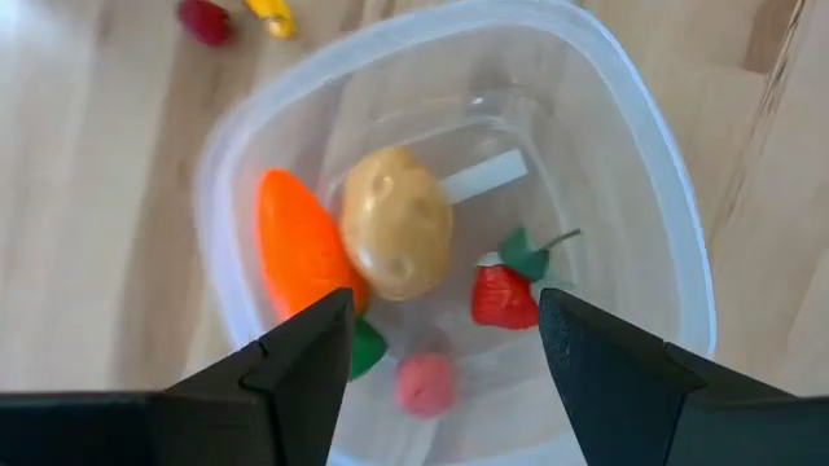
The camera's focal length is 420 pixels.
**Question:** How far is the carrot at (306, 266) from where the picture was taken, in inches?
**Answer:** Roughly 6.4 in.

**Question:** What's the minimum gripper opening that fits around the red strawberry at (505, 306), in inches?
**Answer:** Roughly 0.9 in.

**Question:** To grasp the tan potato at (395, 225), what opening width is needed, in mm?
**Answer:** Close to 42 mm.

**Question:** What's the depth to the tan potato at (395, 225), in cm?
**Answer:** About 15.3 cm.

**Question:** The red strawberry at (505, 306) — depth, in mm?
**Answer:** Its depth is about 161 mm.

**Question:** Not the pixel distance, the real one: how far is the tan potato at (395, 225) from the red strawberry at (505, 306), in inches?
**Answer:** Looks like 2.1 in.

